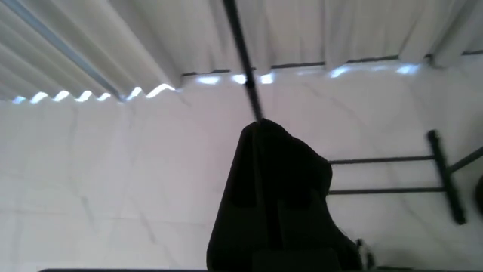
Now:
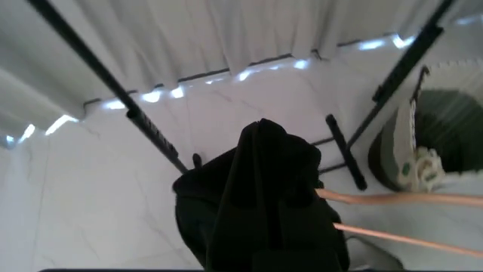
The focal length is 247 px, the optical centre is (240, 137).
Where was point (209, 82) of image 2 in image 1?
[300, 73]
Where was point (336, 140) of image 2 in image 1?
[436, 161]
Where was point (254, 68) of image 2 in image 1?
[352, 66]
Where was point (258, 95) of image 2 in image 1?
[350, 95]
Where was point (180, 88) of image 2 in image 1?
[270, 75]
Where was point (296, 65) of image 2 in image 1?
[400, 69]
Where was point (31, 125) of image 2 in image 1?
[138, 87]
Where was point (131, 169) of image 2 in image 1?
[212, 142]
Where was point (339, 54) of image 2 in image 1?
[462, 63]
